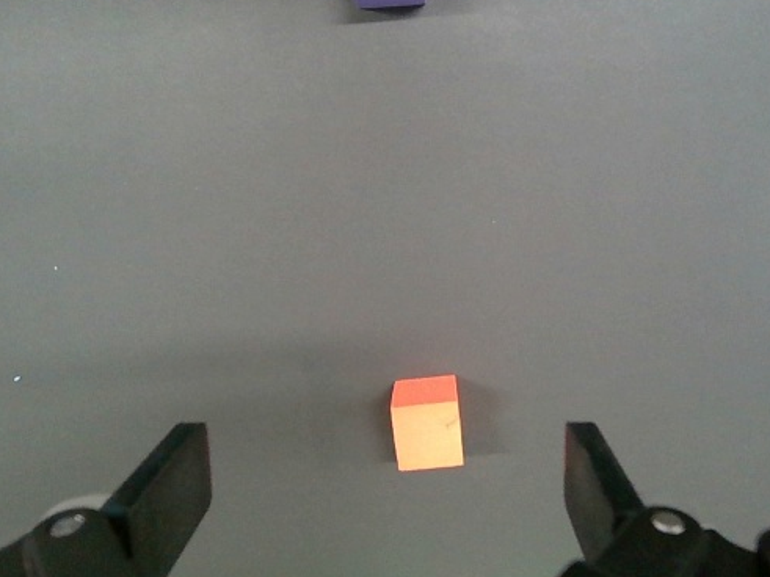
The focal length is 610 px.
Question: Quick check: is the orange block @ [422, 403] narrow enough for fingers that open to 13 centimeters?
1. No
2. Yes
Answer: 2

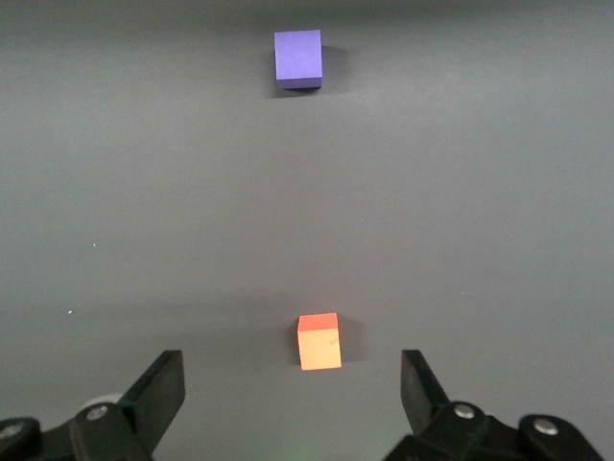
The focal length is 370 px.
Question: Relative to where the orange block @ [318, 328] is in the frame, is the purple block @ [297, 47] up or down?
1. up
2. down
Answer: 1

